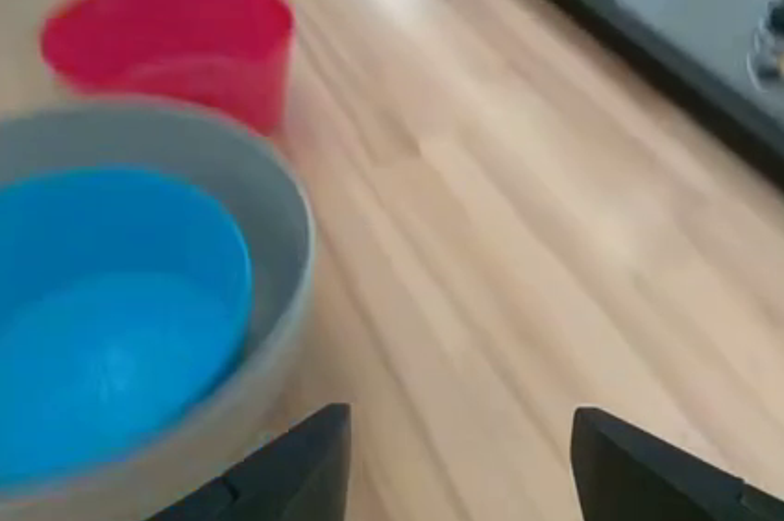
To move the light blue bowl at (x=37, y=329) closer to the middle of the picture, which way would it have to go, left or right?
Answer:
right
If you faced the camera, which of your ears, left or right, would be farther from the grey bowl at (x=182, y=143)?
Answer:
left
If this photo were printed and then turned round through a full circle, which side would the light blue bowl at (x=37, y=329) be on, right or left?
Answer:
left
